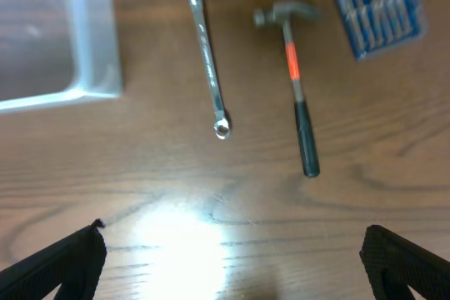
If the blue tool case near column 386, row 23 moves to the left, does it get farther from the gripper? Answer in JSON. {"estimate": false}
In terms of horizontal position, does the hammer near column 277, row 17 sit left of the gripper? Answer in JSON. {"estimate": false}
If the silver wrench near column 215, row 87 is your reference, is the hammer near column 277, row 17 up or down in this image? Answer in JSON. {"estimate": "up"}
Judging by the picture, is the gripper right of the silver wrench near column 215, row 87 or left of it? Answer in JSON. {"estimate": "right"}
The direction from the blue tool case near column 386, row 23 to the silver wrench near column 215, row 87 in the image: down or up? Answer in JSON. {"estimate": "down"}
